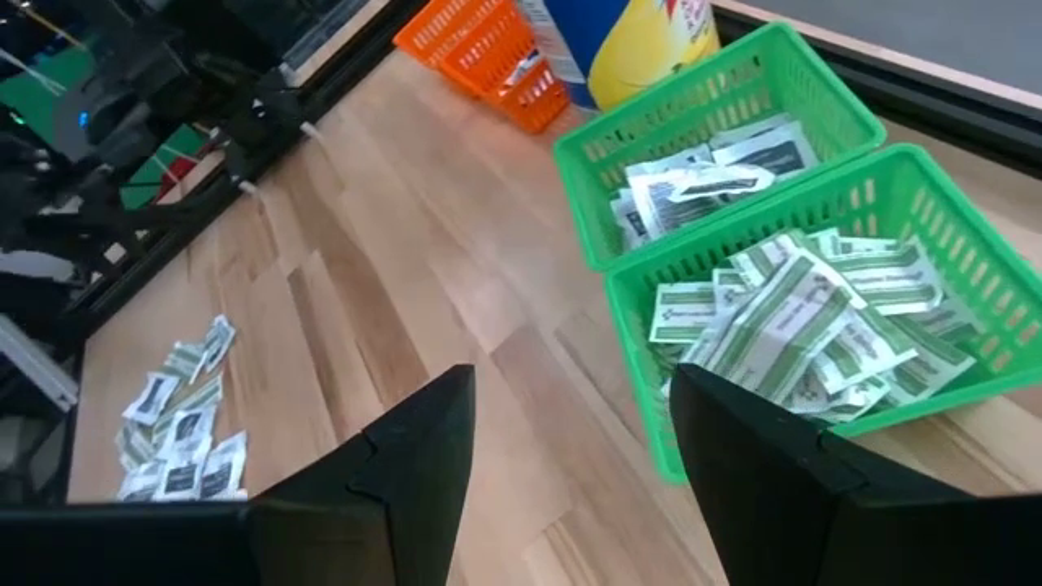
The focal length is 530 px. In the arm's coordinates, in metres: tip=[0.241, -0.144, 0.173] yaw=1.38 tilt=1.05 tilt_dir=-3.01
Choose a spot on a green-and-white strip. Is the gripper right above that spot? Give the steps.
Green-and-white strip: pixel (686, 301)
Going straight down, the gripper lands at: (746, 531)
Error right in the picture ≈ 0.001 m
Error up in the picture ≈ 0.100 m
Picture right, in the arm's axes = (cos(yaw), sin(yaw)) = (cos(1.38), sin(1.38)) = (0.190, 0.982)
Picture up, in the arm's axes = (-sin(yaw), cos(yaw)) = (-0.982, 0.190)
Move = error right × picture right + error up × picture up = 0.001 × (0.190, 0.982) + 0.100 × (-0.982, 0.190) = (-0.098, 0.020) m
Target = tip + move = (0.241, -0.144) + (-0.098, 0.020) = (0.143, -0.124) m
Length of the move = √((-0.098)² + 0.020²) = 0.100 m
Lined up (within 0.02 m)? 0.100 ≥ 0.02, so no
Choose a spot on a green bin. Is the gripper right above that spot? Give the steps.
Green bin: pixel (766, 78)
Going straight down, the gripper lands at: (746, 531)
Error right in the picture ≈ 0.074 m
Error up in the picture ≈ 0.244 m
Picture right, in the arm's axes = (cos(yaw), sin(yaw)) = (cos(1.38), sin(1.38)) = (0.190, 0.982)
Picture up, in the arm's axes = (-sin(yaw), cos(yaw)) = (-0.982, 0.190)
Move = error right × picture right + error up × picture up = 0.074 × (0.190, 0.982) + 0.244 × (-0.982, 0.190) = (-0.226, 0.119) m
Target = tip + move = (0.241, -0.144) + (-0.226, 0.119) = (0.015, -0.025) m
Length of the move = √((-0.226)² + 0.119²) = 0.255 m
Lined up (within 0.02 m)? 0.255 ≥ 0.02, so no
